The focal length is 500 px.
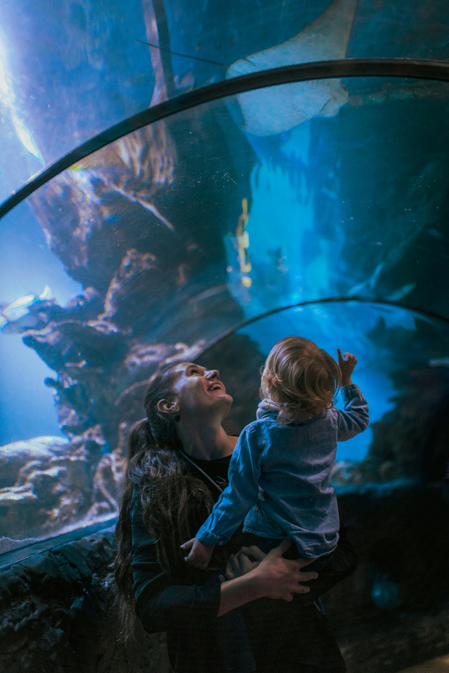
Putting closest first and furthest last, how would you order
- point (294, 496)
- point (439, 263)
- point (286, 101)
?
point (294, 496) < point (286, 101) < point (439, 263)

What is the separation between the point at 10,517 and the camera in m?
1.65

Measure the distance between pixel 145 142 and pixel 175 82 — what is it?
9.3 inches

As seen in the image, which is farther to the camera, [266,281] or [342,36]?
[266,281]

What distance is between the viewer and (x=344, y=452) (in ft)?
4.96

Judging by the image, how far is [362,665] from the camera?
3.70ft

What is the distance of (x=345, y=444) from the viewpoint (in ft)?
4.96

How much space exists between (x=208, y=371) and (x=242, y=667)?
2.54 ft

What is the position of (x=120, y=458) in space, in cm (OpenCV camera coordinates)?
(-46, 55, 222)

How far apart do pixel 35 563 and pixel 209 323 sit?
3.87ft

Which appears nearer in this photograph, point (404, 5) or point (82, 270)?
point (404, 5)

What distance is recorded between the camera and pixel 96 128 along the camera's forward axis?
1444 mm

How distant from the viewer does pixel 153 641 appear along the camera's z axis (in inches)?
47.0

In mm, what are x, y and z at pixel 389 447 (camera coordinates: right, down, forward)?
(523, 352, 1573)

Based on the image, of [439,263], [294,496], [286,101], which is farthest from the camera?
[439,263]

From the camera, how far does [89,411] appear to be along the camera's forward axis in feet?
6.75

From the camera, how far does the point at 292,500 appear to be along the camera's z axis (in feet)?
3.76

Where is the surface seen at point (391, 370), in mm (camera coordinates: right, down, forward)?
(591, 120, 1755)

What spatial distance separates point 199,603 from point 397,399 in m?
0.93

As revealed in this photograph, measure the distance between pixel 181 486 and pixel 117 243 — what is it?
0.91 m

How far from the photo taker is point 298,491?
3.78ft

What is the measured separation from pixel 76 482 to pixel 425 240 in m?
1.70

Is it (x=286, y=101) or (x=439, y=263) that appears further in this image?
(x=439, y=263)
